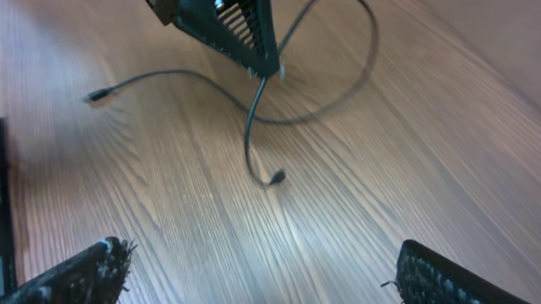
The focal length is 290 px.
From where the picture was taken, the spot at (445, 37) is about 0.47 metres away.
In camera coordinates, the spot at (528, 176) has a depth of 0.37 metres.
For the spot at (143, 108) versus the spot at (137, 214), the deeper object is the spot at (143, 108).
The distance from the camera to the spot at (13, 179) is 0.45 metres.
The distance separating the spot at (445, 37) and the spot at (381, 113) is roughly 0.18 metres.
